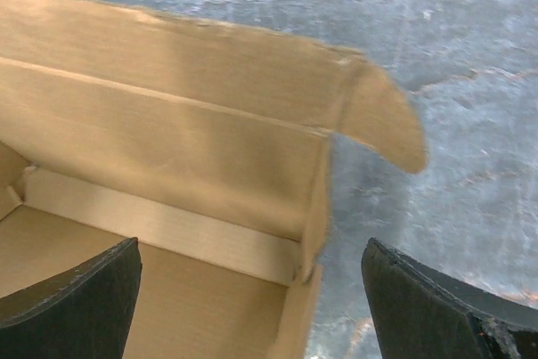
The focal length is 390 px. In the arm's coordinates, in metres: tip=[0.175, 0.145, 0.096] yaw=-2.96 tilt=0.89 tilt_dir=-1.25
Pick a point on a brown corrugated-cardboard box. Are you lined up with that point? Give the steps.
Brown corrugated-cardboard box: at (134, 121)
Where the gripper would land, going straight down: (273, 231)
Gap right in the image ≈ -0.042 m
Gap up in the image ≈ 0.047 m
Image right, in the arm's axes = (cos(yaw), sin(yaw)) = (cos(-2.96), sin(-2.96)) = (-0.984, -0.181)
Image up, in the arm's axes = (-sin(yaw), cos(yaw)) = (0.181, -0.984)
Move = gap right × image right + gap up × image up = -0.042 × (-0.984, -0.181) + 0.047 × (0.181, -0.984) = (0.050, -0.039) m
New position = tip + move = (0.175, 0.145) + (0.050, -0.039) = (0.225, 0.106) m
Distance to move = √(0.050² + (-0.039)²) = 0.063 m
Lined up (within 0.02 m)? 0.063 ≥ 0.02, so no
